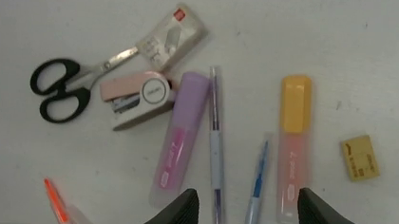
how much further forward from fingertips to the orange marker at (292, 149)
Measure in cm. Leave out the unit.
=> 10.0
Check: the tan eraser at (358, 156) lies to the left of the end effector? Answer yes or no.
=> no
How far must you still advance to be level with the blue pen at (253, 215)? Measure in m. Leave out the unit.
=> 0.070
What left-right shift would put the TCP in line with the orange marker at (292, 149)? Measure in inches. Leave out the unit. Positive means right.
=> 1.3
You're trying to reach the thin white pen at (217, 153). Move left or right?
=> left
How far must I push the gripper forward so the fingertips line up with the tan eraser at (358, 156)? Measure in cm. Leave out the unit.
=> 9.1
